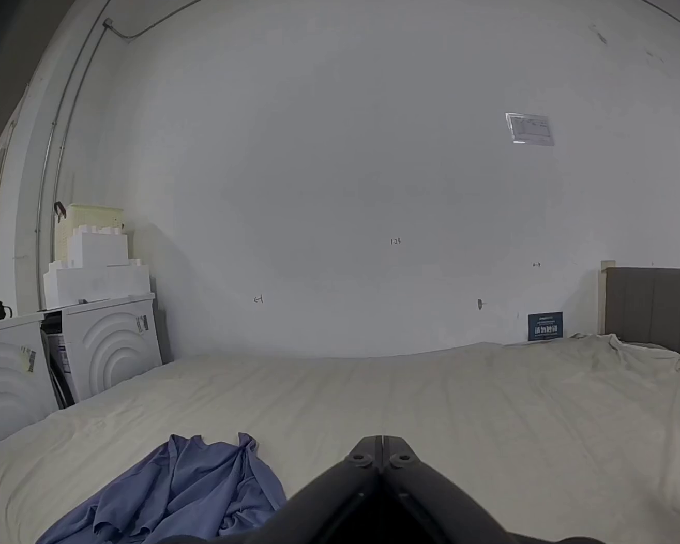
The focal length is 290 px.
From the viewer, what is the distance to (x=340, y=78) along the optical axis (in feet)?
4.073

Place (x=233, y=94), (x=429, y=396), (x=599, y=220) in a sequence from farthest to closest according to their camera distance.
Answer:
(x=233, y=94)
(x=599, y=220)
(x=429, y=396)

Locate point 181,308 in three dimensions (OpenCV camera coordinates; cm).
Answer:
(-85.8, 17.2, 143.7)

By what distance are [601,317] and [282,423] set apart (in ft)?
4.372

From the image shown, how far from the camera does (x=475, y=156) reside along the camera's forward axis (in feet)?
3.670

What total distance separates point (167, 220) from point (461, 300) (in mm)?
1551

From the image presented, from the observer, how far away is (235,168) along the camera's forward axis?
1356mm

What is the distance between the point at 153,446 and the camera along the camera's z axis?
0.489 metres

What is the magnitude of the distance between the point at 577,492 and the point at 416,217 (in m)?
1.082

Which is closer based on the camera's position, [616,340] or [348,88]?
[616,340]

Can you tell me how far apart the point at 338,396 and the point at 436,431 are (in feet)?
1.024

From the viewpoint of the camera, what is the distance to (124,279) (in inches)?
47.92

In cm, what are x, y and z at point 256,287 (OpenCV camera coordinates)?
(-38.8, 6.4, 133.0)

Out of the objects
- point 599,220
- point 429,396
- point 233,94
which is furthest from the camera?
point 233,94

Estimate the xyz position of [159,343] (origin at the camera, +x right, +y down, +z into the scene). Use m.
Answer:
(-1.055, 0.368, 1.472)

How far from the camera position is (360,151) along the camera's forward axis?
122.3 centimetres

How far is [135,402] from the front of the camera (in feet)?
2.388

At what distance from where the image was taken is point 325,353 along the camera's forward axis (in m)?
1.251

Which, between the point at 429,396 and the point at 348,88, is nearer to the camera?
the point at 429,396

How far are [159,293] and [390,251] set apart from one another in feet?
4.170

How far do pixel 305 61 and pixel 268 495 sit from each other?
1696mm

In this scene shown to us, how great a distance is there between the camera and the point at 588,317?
0.987 meters

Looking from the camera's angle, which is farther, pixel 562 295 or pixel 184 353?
pixel 184 353
